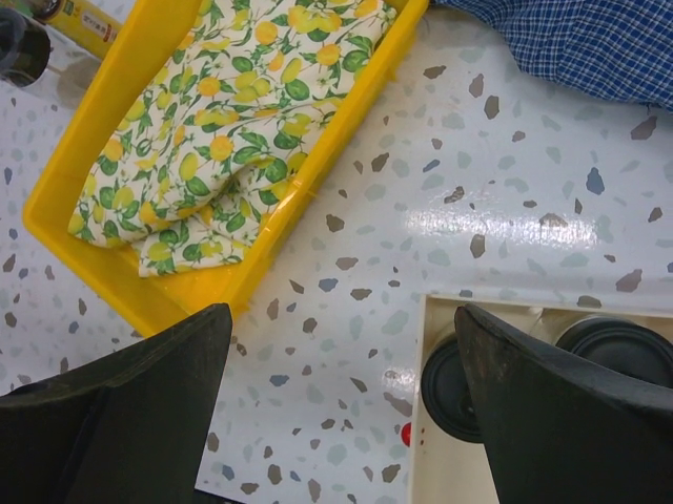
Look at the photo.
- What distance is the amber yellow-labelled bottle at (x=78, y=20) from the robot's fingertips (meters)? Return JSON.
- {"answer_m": 0.405}
